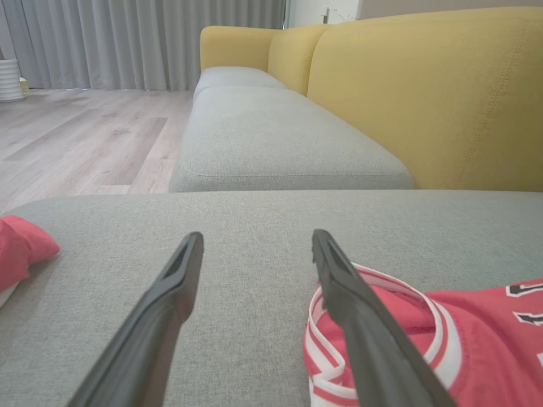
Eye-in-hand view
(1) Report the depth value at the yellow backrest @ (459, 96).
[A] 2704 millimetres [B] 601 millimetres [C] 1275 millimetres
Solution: B
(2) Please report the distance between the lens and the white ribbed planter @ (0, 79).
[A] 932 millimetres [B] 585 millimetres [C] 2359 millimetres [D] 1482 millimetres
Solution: C
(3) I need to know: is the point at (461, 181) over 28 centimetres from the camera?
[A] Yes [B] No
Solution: A
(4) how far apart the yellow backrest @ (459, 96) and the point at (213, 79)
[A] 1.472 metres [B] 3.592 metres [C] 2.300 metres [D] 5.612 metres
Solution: A
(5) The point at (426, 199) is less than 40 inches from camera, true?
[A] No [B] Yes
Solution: B
